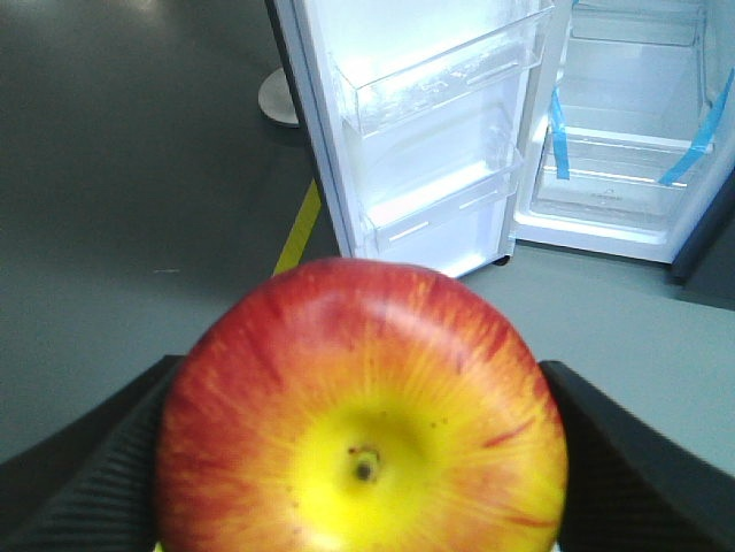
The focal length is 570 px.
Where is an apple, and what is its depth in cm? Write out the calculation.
Location: (363, 408)
Edge pixels: (164, 405), (555, 405)
Size in the image = 555 − 164 = 391 px
Real size ≈ 6.5 cm
Depth = focal length × real size ÷ size in the image = 570 × 6.5 ÷ 391 = 9.5 cm
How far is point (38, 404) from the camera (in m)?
1.30
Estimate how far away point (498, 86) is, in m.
0.85
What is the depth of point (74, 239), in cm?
155.6
